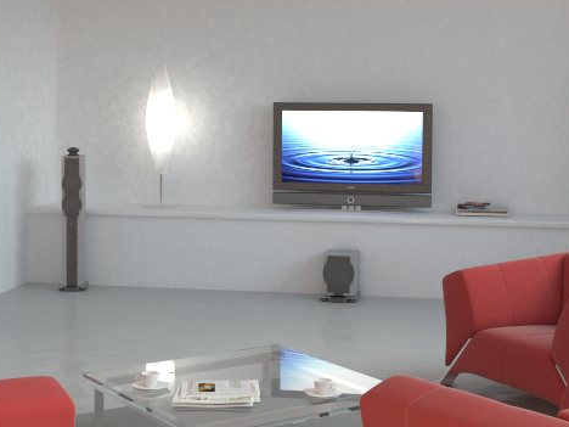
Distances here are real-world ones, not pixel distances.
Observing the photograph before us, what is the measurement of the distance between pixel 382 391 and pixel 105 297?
18.0ft

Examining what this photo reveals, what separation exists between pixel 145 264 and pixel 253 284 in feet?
3.10

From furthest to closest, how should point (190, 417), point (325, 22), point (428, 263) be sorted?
point (325, 22), point (428, 263), point (190, 417)

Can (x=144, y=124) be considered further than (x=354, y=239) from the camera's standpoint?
Yes

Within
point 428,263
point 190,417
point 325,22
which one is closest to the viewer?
point 190,417

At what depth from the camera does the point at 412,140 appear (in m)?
8.99

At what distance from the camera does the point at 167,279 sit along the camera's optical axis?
916 centimetres

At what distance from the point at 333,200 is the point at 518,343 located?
3.91 metres

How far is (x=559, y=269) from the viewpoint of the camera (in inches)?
240

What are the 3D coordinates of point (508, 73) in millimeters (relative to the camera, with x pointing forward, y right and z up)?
(9024, 1899, 1183)

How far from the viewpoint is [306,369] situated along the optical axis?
5258 millimetres

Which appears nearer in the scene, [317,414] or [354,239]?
[317,414]

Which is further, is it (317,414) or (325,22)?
(325,22)

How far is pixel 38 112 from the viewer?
31.0ft

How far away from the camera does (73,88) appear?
32.1ft

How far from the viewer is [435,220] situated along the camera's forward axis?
8.62 metres

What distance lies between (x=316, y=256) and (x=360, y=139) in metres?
1.06

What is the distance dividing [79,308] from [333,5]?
335 centimetres

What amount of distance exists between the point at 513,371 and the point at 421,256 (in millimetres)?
3344

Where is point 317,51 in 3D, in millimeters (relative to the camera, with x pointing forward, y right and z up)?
(9320, 291, 1409)

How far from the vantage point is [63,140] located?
986cm

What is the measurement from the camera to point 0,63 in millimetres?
8716

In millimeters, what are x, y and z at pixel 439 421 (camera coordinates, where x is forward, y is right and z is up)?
(3202, 456, -609)
